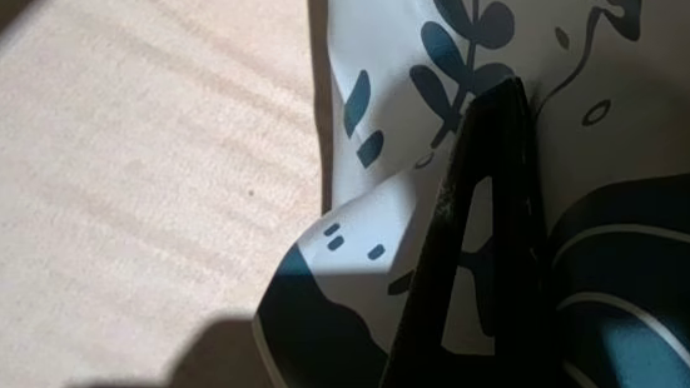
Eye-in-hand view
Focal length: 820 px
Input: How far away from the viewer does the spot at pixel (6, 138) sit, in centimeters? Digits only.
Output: 19.9
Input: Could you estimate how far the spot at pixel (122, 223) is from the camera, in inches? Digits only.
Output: 7.7
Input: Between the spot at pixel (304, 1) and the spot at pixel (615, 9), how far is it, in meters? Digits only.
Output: 0.120
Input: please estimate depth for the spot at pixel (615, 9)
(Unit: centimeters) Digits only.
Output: 10.9
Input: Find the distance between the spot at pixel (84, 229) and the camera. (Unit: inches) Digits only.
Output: 7.7
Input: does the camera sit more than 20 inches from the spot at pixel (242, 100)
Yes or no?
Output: No
